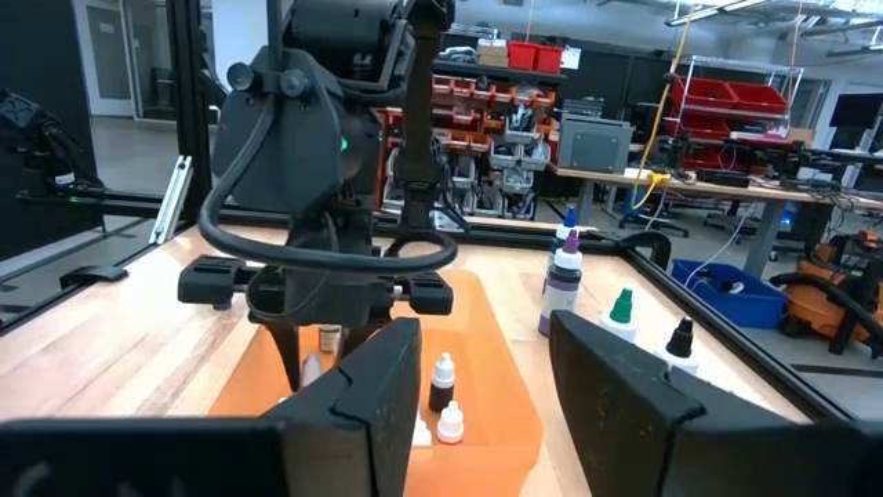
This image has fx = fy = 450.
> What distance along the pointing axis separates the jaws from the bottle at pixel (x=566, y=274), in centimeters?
33.6 centimeters
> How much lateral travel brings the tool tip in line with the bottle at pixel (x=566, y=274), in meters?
0.117 meters right
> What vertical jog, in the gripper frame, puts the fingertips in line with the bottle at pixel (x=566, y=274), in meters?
0.133 meters down
